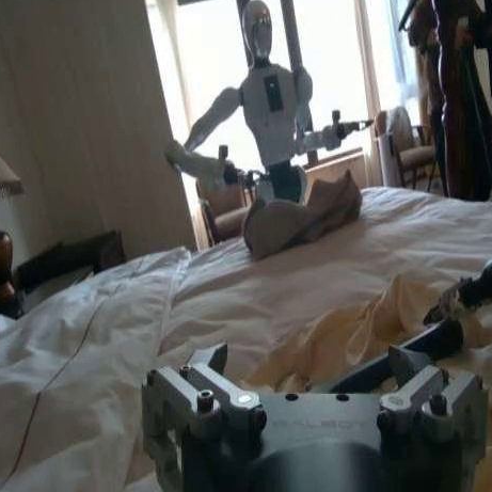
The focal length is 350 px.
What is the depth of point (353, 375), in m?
0.531
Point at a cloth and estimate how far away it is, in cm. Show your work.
Position in the image: (279, 224)
Endpoints: (243, 234), (361, 195)
Apparent size = √((361 − 243)² + (234 − 195)²) = 124 px
True size ≈ 48.8 cm
Depth = focal length × true size ÷ apparent size = 350 × 48.8 ÷ 124 = 137.7 cm
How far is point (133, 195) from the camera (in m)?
3.165
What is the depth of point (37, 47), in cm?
284.1
